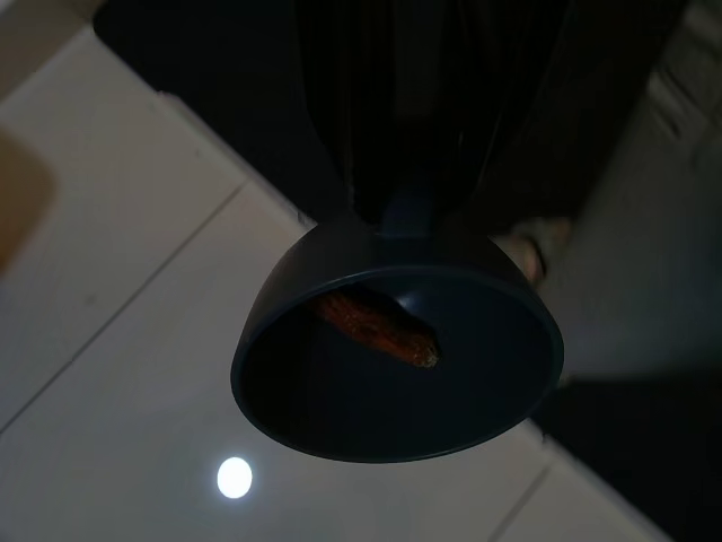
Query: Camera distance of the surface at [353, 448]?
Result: 16.9 cm
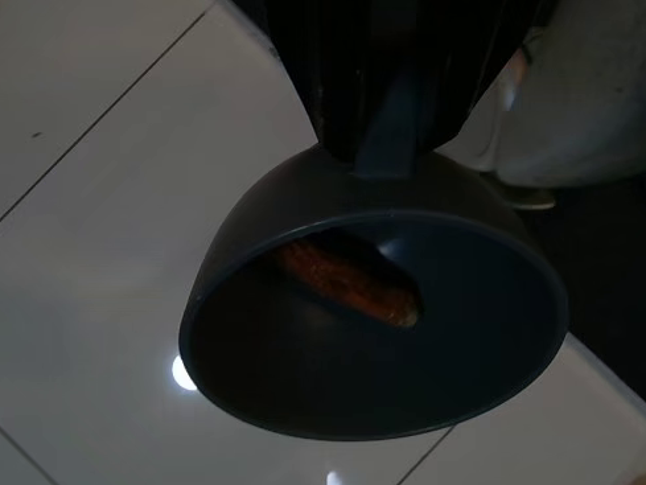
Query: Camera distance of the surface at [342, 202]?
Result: 9.1 cm
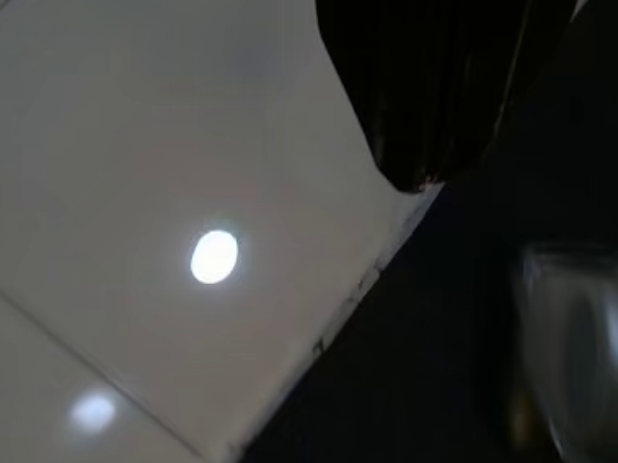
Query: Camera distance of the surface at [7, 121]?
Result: 85.4 cm
